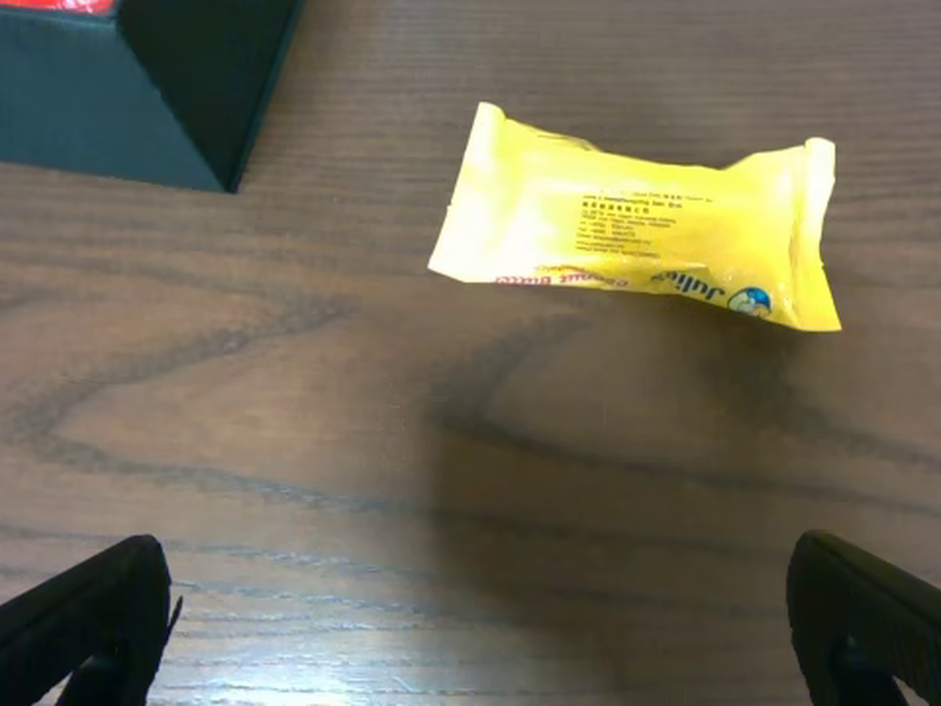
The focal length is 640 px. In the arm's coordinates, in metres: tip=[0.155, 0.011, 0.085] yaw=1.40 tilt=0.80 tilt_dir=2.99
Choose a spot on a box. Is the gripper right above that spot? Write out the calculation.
Box: at (118, 91)
Spot straight below the gripper: (477, 589)
Error right in the image: about -0.106 m
Error up in the image: about 0.138 m
Image right, in the arm's axes = (cos(yaw), sin(yaw)) = (cos(1.40), sin(1.40)) = (0.170, 0.985)
Image up, in the arm's axes = (-sin(yaw), cos(yaw)) = (-0.985, 0.170)
Move = error right * image right + error up * image up = -0.106 * (0.170, 0.985) + 0.138 * (-0.985, 0.170) = (-0.154, -0.081) m
Target = tip + move = (0.155, 0.011) + (-0.154, -0.081) = (0.001, -0.070) m
Distance to move = sqrt((-0.154)^2 + (-0.081)^2) = 0.174 m
Lined up (within 0.02 m)? 0.174 >= 0.02, so no
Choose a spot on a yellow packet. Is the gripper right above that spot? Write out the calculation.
Yellow packet: at (573, 216)
Spot straight below the gripper: (477, 589)
Error right in the image: about 0.032 m
Error up in the image: about 0.111 m
Image right, in the arm's axes = (cos(yaw), sin(yaw)) = (cos(1.40), sin(1.40)) = (0.170, 0.985)
Image up, in the arm's axes = (-sin(yaw), cos(yaw)) = (-0.985, 0.170)
Move = error right * image right + error up * image up = 0.032 * (0.170, 0.985) + 0.111 * (-0.985, 0.170) = (-0.104, 0.050) m
Target = tip + move = (0.155, 0.011) + (-0.104, 0.050) = (0.051, 0.061) m
Distance to move = sqrt((-0.104)^2 + 0.050^2) = 0.115 m
Lined up (within 0.02 m)? 0.115 >= 0.02, so no
